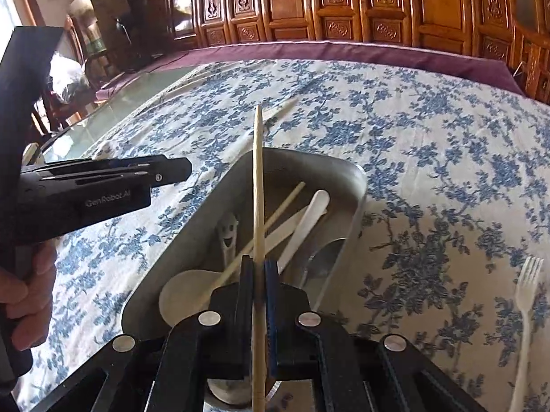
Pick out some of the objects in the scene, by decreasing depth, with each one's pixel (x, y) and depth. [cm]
1. carved wooden chair: [97, 67]; 135.9 cm
2. white plastic spoon: [318, 205]; 23.7 cm
3. gray metal tray: [196, 246]; 22.6 cm
4. metal spoon: [313, 280]; 21.3 cm
5. white plastic spoon: [188, 292]; 20.1 cm

